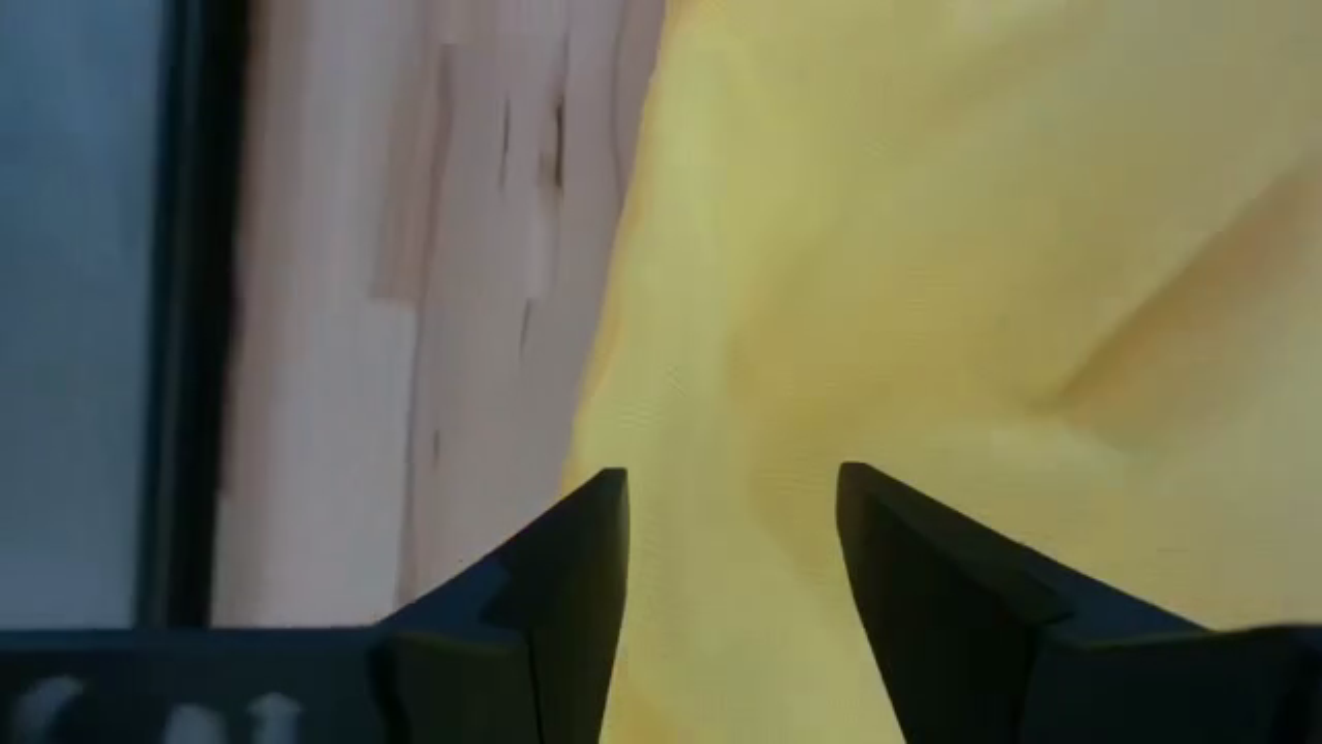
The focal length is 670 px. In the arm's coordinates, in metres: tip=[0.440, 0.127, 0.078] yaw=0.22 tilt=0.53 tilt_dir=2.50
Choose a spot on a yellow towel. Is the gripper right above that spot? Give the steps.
Yellow towel: at (965, 275)
Where the gripper would land: (813, 459)
Error right in the picture ≈ 0.041 m
Error up in the picture ≈ 0.048 m
Picture right, in the arm's axes = (cos(yaw), sin(yaw)) = (cos(0.22), sin(0.22)) = (0.976, 0.218)
Picture up, in the arm's axes = (-sin(yaw), cos(yaw)) = (-0.218, 0.976)
Move = error right · picture right + error up · picture up = 0.041 · (0.976, 0.218) + 0.048 · (-0.218, 0.976) = (0.030, 0.056) m
New position = tip + move = (0.440, 0.127) + (0.030, 0.056) = (0.470, 0.183) m
Distance to move = √(0.030² + 0.056²) = 0.064 m
Lined up (within 0.02 m)? 0.064 ≥ 0.02, so no
